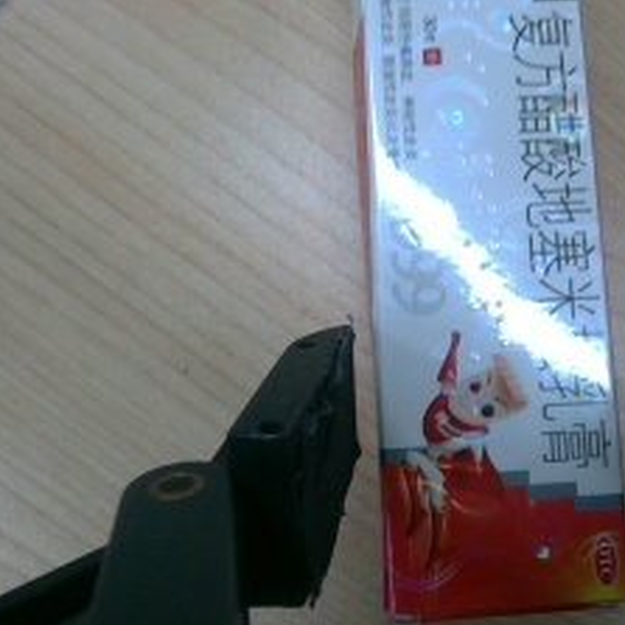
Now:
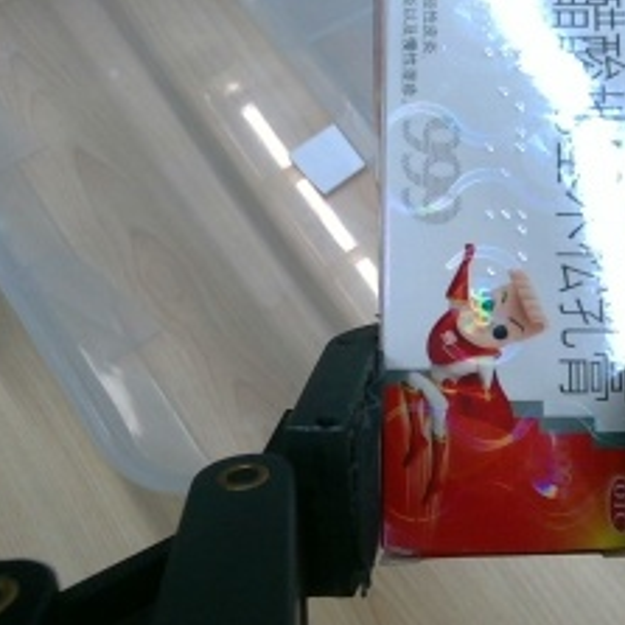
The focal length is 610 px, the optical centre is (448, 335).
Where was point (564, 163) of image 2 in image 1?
moved
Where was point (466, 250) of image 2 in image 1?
moved
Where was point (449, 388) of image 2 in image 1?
moved
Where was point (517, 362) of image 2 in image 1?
moved
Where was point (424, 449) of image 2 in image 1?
moved
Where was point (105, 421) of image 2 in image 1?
out of view
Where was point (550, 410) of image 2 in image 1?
moved
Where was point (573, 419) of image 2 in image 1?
moved
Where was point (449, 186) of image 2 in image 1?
moved
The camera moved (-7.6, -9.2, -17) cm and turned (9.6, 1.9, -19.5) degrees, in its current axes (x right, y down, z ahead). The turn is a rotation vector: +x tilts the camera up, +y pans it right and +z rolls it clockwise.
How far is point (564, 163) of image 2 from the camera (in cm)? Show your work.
Same point in image 1: it moved, so can't triangulate
Estimated depth: about 9.5 cm
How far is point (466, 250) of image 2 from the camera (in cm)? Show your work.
Same point in image 1: it moved, so can't triangulate
Estimated depth: about 9.4 cm
